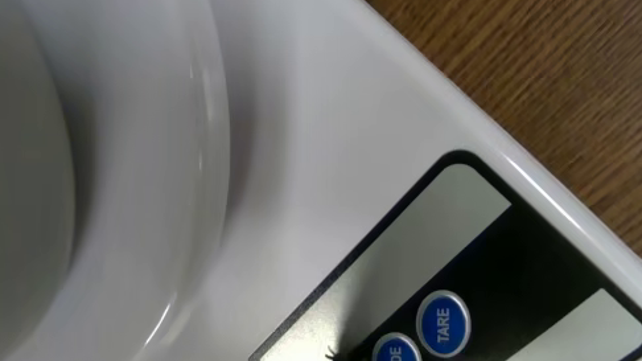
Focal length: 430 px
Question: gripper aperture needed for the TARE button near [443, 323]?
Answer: roughly 1.1 cm

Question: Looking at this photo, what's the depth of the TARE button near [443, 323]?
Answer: roughly 8.8 cm

